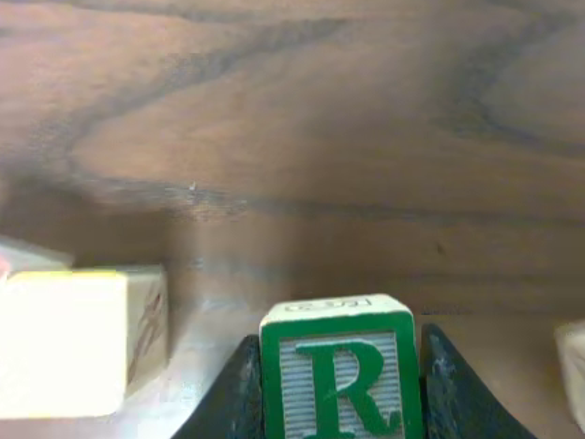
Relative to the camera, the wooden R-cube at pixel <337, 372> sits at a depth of 81 millimeters.
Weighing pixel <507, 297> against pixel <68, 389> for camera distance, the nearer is pixel <68, 389>.
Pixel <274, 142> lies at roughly 141 millimeters from the camera.
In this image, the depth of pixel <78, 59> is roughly 148 millimeters.
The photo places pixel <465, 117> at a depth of 137 millimeters.
